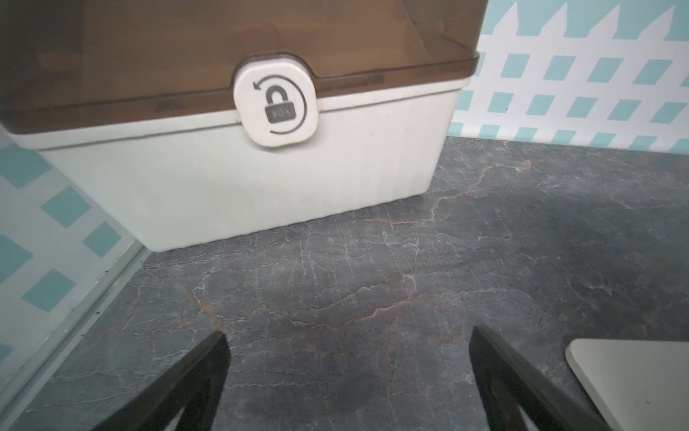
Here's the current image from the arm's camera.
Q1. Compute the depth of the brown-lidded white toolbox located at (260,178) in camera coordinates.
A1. 20.5 cm

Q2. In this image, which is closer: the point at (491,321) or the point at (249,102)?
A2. the point at (249,102)

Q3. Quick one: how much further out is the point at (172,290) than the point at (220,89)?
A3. 7.0 cm

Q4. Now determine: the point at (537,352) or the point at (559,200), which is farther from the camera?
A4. the point at (559,200)

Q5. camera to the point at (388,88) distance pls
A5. 17.6 cm

